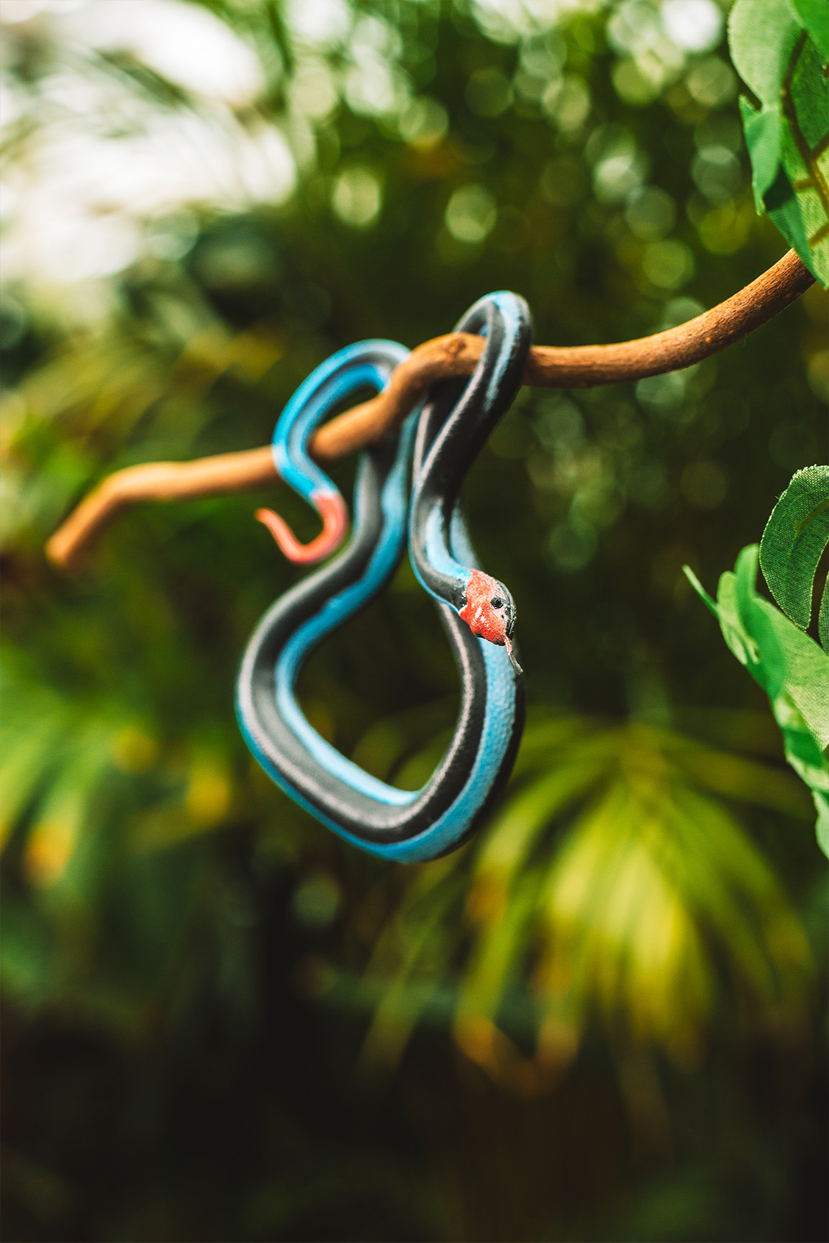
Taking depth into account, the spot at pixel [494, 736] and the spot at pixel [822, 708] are 7.5cm apart.
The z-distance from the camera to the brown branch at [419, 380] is 32.6cm.
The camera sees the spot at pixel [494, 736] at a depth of 25.2cm.
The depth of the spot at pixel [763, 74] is 19.3cm.
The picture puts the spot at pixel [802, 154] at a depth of 20.1cm.
